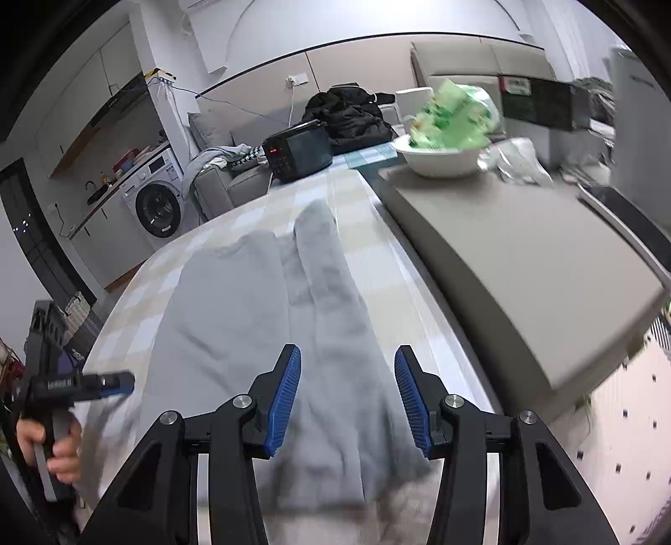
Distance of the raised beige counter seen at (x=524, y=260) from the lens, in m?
0.148 m
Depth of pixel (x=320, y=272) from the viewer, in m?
0.260 m
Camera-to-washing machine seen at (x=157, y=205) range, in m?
1.787 m
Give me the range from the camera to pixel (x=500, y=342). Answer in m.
0.141 m
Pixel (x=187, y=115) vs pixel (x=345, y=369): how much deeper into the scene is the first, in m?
1.297 m
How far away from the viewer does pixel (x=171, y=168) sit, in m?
1.611 m
